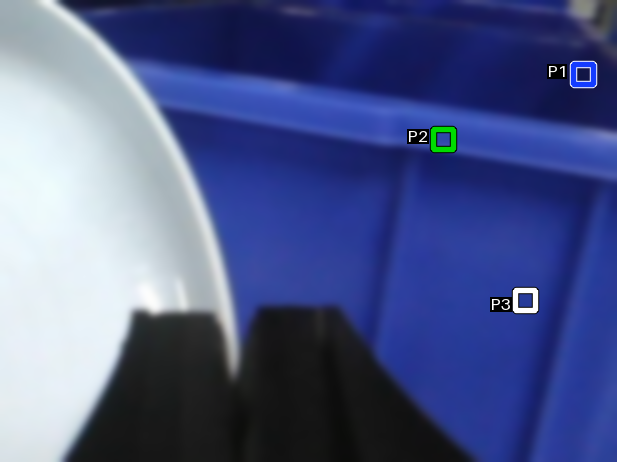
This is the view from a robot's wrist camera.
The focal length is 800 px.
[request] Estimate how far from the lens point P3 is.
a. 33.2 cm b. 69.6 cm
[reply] a. 33.2 cm
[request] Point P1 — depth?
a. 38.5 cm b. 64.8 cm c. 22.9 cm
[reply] b. 64.8 cm
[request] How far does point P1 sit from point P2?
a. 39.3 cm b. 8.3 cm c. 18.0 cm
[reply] a. 39.3 cm
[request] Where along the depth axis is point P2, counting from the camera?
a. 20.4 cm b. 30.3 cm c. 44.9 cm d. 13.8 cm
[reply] b. 30.3 cm
